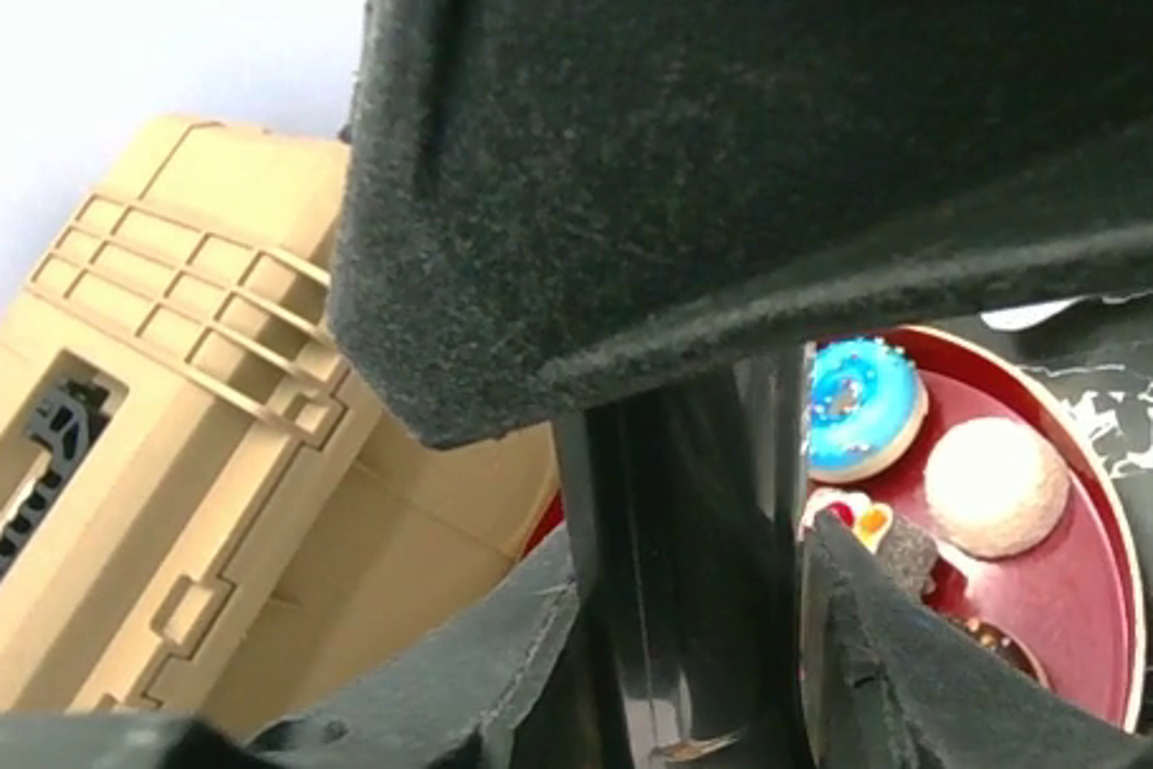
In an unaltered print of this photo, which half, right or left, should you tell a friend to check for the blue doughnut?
right
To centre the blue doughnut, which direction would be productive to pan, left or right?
right
